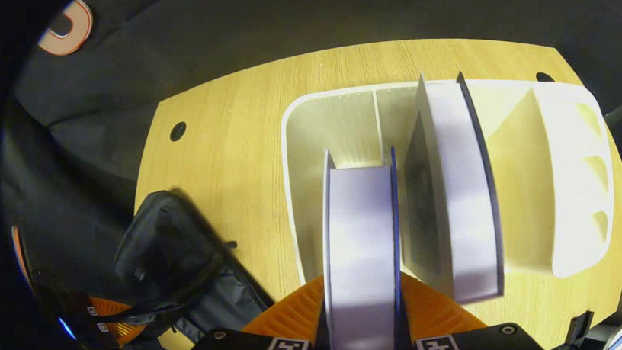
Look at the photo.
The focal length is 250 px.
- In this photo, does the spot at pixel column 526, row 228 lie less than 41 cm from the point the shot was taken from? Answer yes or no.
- Yes.
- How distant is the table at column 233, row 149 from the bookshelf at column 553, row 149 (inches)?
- ~19.0 in.
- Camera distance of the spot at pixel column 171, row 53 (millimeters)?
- ~388 mm.
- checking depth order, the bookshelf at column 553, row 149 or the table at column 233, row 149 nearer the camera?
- The bookshelf.
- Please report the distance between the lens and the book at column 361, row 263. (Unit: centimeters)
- ~10.5 cm.
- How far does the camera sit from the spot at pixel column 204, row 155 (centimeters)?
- ~47.2 cm.
